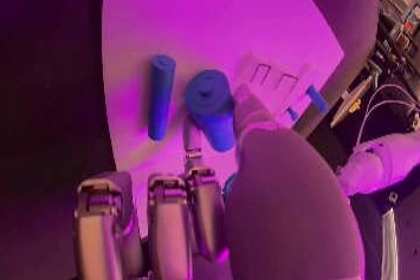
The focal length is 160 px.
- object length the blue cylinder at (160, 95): 4.8 centimetres
